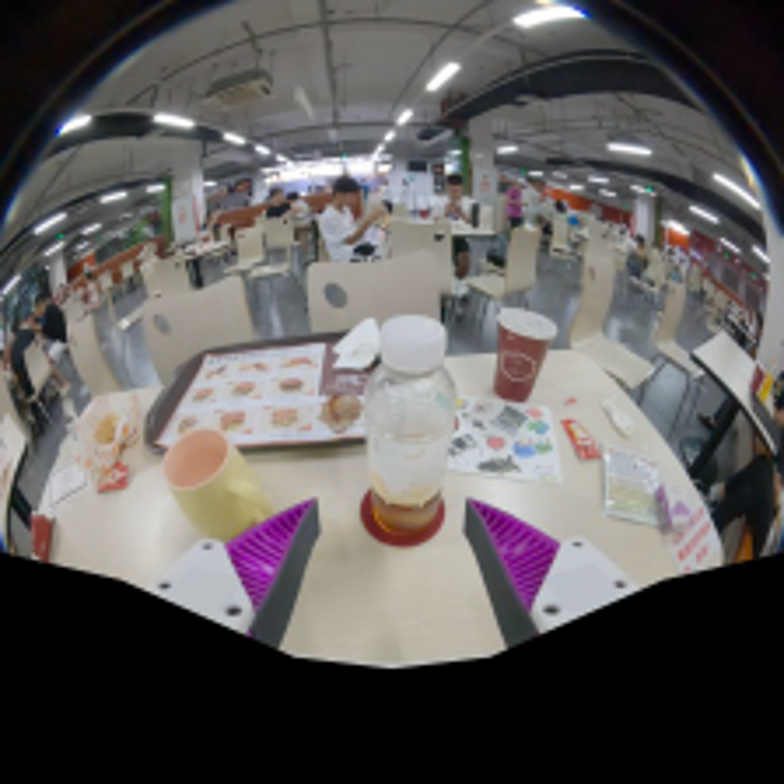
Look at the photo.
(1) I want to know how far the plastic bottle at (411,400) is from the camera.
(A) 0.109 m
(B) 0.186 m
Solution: B
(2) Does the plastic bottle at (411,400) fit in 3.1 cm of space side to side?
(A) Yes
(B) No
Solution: B
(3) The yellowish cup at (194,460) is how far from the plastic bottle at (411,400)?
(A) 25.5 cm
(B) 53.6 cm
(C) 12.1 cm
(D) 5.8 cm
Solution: A
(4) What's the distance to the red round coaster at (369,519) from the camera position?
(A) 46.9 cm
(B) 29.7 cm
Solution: B
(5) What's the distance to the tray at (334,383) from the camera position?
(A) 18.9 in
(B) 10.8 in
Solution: A
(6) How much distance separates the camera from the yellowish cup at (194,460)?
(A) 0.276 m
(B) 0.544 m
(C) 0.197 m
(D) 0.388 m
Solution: A
